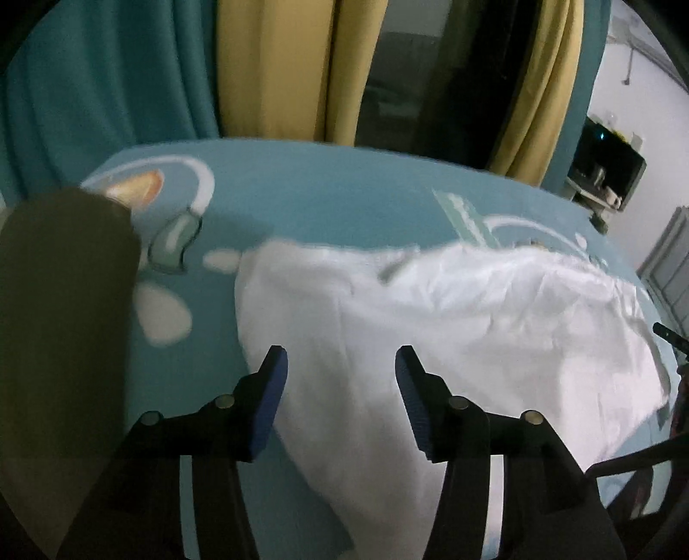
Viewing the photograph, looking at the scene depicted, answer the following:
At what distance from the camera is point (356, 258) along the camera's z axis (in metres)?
0.225

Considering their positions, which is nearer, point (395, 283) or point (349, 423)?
point (349, 423)

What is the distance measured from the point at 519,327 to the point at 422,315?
0.353 ft

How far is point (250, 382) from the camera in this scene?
85 mm

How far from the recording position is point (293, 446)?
12.2cm

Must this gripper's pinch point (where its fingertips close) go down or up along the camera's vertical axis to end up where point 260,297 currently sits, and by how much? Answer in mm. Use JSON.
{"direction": "up", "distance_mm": 25}

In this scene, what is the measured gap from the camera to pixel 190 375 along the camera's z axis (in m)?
0.138

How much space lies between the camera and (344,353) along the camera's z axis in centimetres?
16.1

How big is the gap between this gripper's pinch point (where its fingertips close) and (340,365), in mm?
30

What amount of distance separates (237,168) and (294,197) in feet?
0.350

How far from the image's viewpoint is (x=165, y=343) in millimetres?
147

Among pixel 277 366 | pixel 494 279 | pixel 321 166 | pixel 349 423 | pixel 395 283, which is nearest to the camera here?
pixel 277 366

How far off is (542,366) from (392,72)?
1131mm

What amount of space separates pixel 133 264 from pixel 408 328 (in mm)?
211

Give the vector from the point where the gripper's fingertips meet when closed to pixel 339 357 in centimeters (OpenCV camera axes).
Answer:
(-0.1, 1.1, 2.9)

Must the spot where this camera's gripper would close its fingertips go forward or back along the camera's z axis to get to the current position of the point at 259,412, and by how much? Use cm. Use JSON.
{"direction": "back", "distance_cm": 5.8}

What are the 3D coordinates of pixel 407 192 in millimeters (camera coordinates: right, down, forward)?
(87, -119, 329)

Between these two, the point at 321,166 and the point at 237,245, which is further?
the point at 321,166

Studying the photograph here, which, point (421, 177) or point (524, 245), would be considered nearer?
point (524, 245)

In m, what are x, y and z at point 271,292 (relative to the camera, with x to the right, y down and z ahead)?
(-0.050, 0.007, 0.185)

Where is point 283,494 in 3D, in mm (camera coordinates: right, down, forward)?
(-30, 110, 104)

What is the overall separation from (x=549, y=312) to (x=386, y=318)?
19.7 centimetres

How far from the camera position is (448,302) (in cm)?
20.4

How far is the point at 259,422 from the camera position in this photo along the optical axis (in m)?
0.071

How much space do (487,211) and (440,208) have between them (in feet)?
0.299

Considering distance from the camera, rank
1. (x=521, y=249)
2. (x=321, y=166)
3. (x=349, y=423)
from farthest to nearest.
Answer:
1. (x=321, y=166)
2. (x=521, y=249)
3. (x=349, y=423)

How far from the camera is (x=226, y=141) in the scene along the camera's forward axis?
1.190 ft
